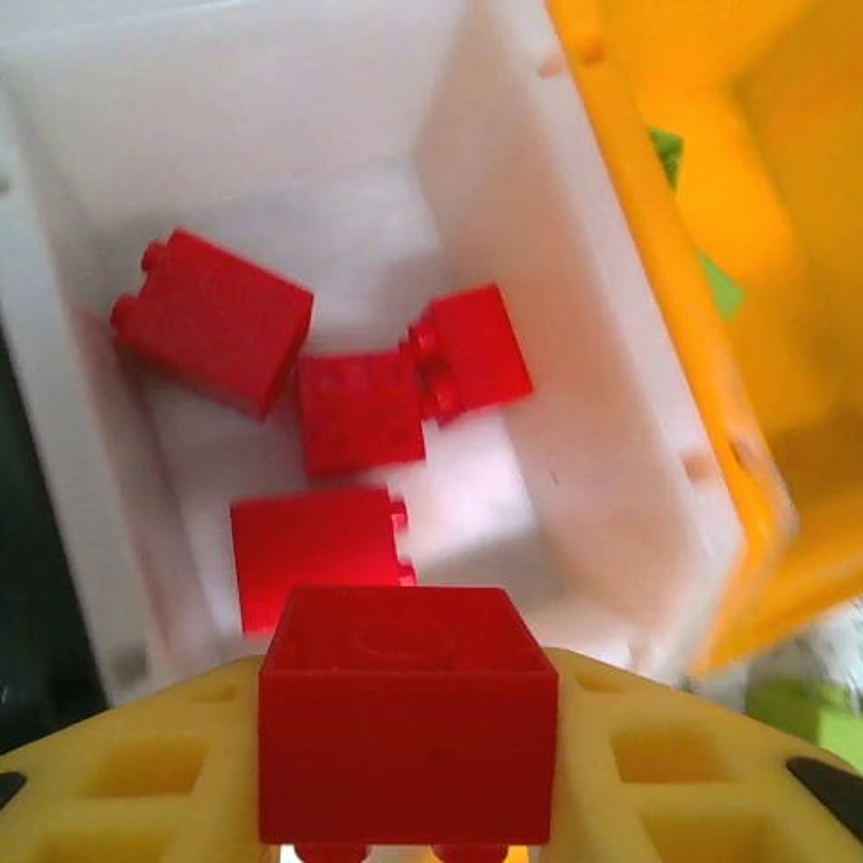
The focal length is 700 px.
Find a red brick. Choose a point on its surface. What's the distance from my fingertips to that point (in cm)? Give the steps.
Where the fingertips would meet: at (402, 688), depth ≈ 9.4 cm
Red brick: at (407, 711), depth ≈ 7.2 cm
Ahead = object depth − fingertip depth = 7.2 − 9.4 = -2.2 cm
Right of the fingertips ≈ 0.0 cm
Down from the fingertips ≈ -0.6 cm
Straight-line distance = √(ahead² + right² + down²) = √((-2.2)² + 0.0² + (-0.6)²) = 2.3 cm
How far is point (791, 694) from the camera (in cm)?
19.7
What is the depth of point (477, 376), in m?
0.182
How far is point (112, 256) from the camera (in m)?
0.196
